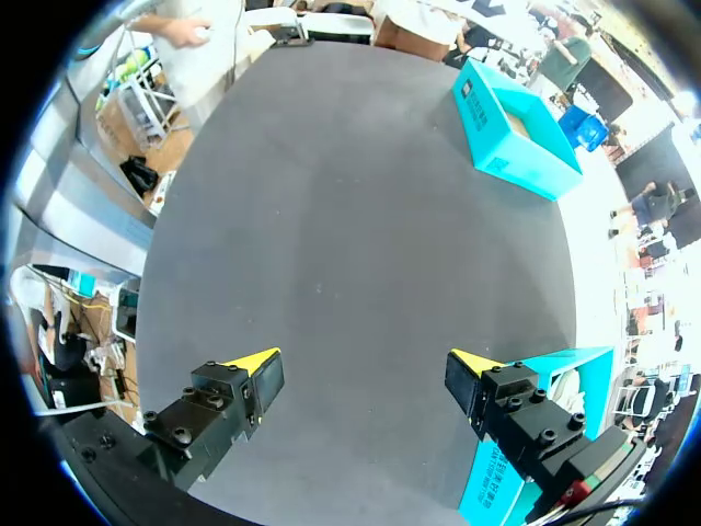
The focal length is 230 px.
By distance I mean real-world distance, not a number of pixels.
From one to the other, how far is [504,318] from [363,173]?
371 mm

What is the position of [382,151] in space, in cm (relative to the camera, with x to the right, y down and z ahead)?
(3.3, -23.0, 40.8)

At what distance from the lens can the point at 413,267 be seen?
1.179 feet

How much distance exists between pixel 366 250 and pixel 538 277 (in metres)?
0.385

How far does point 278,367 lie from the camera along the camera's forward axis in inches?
4.12

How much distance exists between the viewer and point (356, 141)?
404 millimetres

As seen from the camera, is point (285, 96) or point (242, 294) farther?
point (285, 96)

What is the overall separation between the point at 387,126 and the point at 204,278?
0.461 m

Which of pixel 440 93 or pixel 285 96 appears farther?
pixel 440 93

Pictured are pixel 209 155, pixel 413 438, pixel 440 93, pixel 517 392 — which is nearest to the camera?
pixel 517 392

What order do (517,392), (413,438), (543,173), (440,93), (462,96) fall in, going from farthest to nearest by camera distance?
(440,93) > (462,96) > (543,173) > (413,438) > (517,392)

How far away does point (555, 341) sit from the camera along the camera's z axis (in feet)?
1.242

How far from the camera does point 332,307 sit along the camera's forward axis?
1.067ft

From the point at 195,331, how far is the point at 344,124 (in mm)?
476

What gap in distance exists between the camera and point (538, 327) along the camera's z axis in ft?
1.237

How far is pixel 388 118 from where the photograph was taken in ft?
1.433

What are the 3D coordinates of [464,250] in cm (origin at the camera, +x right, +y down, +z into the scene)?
(17.6, -3.4, 38.4)

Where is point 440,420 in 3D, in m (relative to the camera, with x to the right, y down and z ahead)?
(0.123, 0.247, 0.306)

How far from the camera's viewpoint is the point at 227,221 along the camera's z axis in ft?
1.073

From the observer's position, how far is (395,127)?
43.3 cm

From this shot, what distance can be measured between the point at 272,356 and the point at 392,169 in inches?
15.35

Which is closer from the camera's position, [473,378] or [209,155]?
[473,378]

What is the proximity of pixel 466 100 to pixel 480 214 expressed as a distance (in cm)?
34.6
